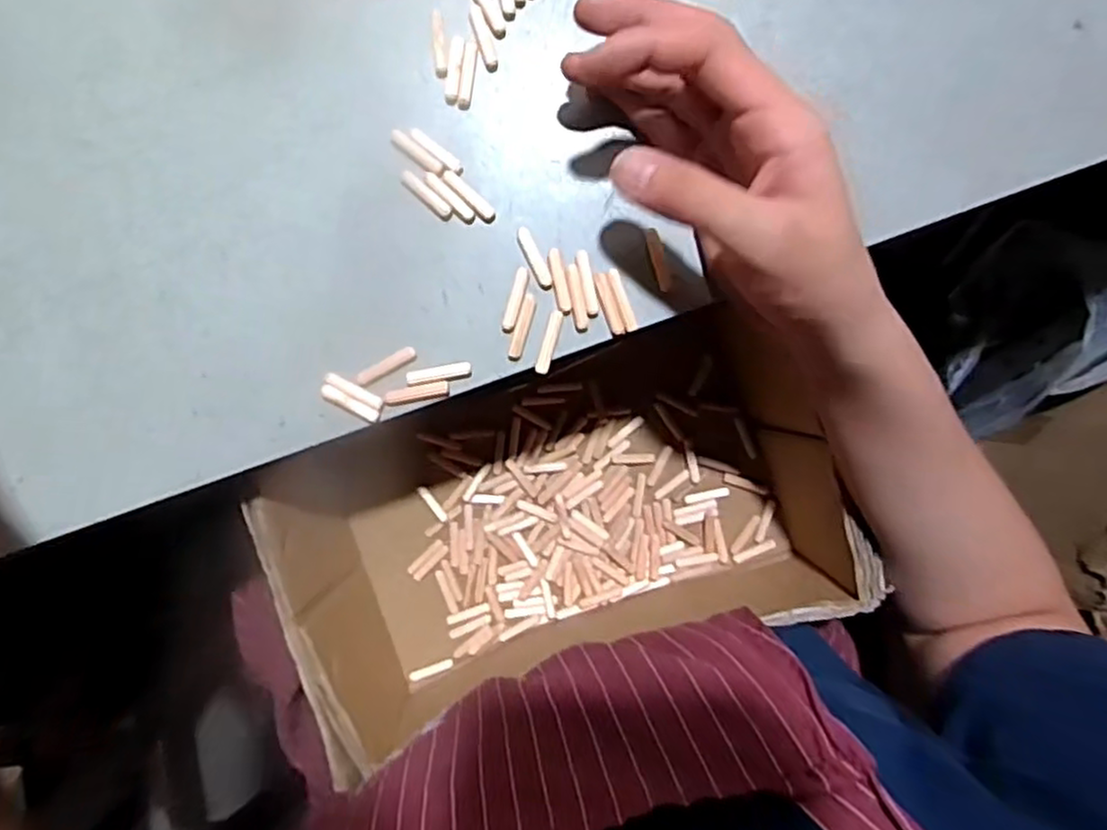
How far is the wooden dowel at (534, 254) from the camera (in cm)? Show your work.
Edges: (520, 227), (549, 289)
Physical span ~ 3.1 cm
Span in the image = sqrt((549 - 520)**2 + (289 - 227)**2) = 68 px
Focal length ~ 720 px
Distance from the camera = focal length * physical span / span in the image = 720 * 3.1 / 68 = 32.8 cm
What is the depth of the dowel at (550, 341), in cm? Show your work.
Edges: (560, 310), (537, 373)
Physical span ~ 3.1 cm
Span in the image = sqrt((560 - 537)**2 + (373 - 310)**2) = 67 px
Distance from the camera = focal length * physical span / span in the image = 720 * 3.1 / 67 = 33.3 cm
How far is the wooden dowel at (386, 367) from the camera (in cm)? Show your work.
Edges: (357, 383), (415, 351)
Physical span ~ 3.1 cm
Span in the image = sqrt((415 - 357)**2 + (383 - 351)**2) = 66 px
Distance from the camera = focal length * physical span / span in the image = 720 * 3.1 / 66 = 33.8 cm
